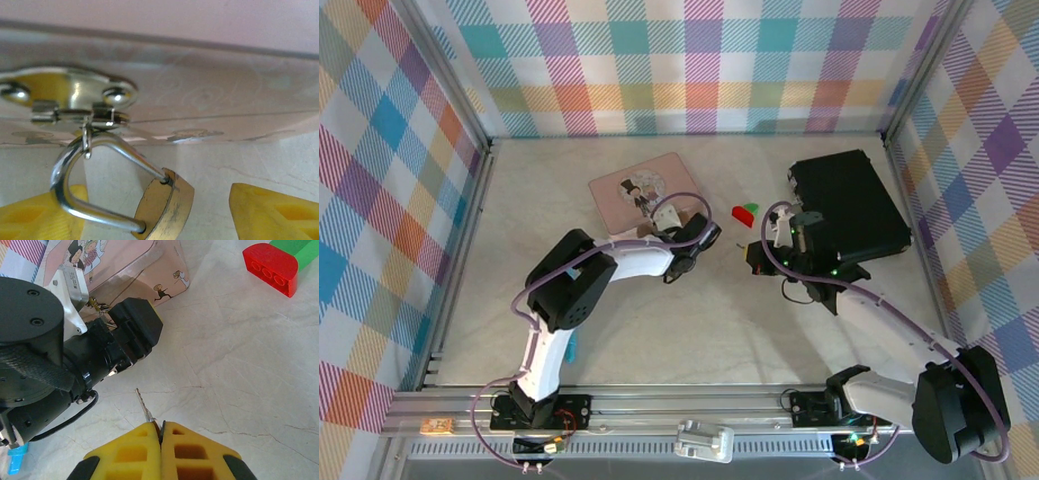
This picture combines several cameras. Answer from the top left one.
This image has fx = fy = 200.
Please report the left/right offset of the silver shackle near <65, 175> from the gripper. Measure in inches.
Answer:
Left: 1.1 in
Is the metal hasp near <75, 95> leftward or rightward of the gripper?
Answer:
Left
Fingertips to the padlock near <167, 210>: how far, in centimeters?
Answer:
1.4 cm
